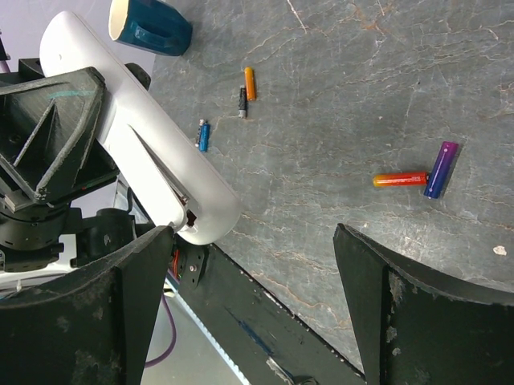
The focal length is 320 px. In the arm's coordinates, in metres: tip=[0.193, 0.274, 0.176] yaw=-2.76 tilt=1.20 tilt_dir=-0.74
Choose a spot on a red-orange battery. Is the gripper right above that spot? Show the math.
Red-orange battery: pixel (418, 178)
Spot straight below the gripper: (400, 228)
Error right in the picture: about 0.022 m
Error up in the picture: about 0.038 m
Picture right, in the arm's axes = (cos(yaw), sin(yaw)) = (cos(-2.76), sin(-2.76)) = (-0.928, -0.372)
Picture up, in the arm's axes = (-sin(yaw), cos(yaw)) = (0.372, -0.928)
Move = error right * picture right + error up * picture up = 0.022 * (-0.928, -0.372) + 0.038 * (0.372, -0.928) = (-0.006, -0.043) m
Goal = tip + move = (0.193, 0.274) + (-0.006, -0.043) = (0.187, 0.231) m
Distance to move = sqrt((-0.006)^2 + (-0.043)^2) = 0.043 m
Lined up (within 0.02 m)? 0.043 >= 0.02, so no
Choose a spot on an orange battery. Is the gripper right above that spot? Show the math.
Orange battery: pixel (249, 72)
Spot straight below the gripper: (400, 228)
Error right in the picture: about -0.172 m
Error up in the picture: about 0.199 m
Picture right, in the arm's axes = (cos(yaw), sin(yaw)) = (cos(-2.76), sin(-2.76)) = (-0.928, -0.372)
Picture up, in the arm's axes = (-sin(yaw), cos(yaw)) = (0.372, -0.928)
Move = error right * picture right + error up * picture up = -0.172 * (-0.928, -0.372) + 0.199 * (0.372, -0.928) = (0.234, -0.121) m
Goal = tip + move = (0.193, 0.274) + (0.234, -0.121) = (0.427, 0.153) m
Distance to move = sqrt(0.234^2 + (-0.121)^2) = 0.263 m
Lined up (within 0.02 m)? 0.263 >= 0.02, so no
